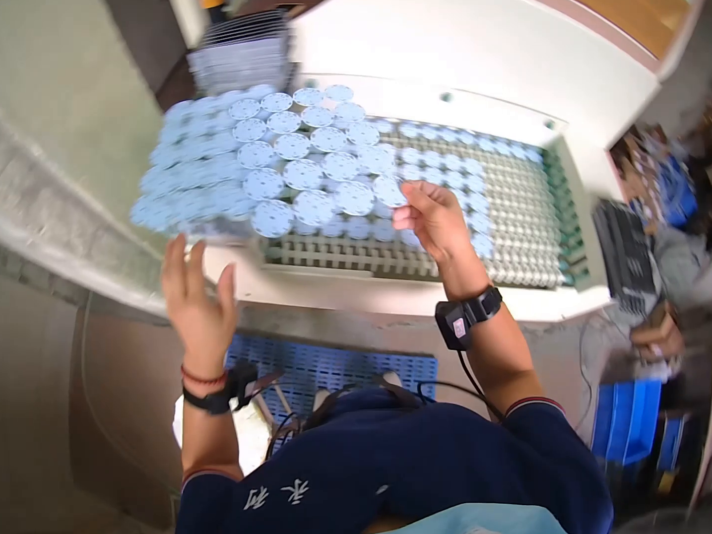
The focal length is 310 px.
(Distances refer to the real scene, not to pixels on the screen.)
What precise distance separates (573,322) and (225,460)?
1.956m

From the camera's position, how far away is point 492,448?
214 mm

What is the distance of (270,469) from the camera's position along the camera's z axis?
24.1cm

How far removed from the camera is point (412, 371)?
4.617 ft

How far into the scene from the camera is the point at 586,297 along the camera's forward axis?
0.598 meters

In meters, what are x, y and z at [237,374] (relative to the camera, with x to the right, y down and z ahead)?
(-0.157, 0.144, 0.369)

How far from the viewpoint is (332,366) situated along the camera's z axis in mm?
1395

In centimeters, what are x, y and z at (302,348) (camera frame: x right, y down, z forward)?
(-25.8, 39.6, 144.2)

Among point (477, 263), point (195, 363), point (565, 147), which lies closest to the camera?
point (195, 363)

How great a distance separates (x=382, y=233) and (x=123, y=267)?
646 millimetres

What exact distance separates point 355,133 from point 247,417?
28.81 inches

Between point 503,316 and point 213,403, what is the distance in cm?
39.1

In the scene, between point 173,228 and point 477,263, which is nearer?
point 477,263

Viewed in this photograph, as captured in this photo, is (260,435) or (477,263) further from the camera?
(260,435)

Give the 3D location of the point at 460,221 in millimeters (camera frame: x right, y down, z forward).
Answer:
(129, -56, 360)

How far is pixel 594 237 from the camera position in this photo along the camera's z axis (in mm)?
535

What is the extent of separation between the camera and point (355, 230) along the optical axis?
0.585 m

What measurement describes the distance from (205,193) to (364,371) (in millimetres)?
1212

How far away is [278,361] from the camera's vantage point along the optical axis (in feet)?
4.591

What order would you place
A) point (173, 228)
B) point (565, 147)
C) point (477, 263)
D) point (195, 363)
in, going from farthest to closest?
point (565, 147) → point (173, 228) → point (477, 263) → point (195, 363)

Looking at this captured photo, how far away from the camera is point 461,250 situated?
14.21 inches

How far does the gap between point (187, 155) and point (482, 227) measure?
57.3cm
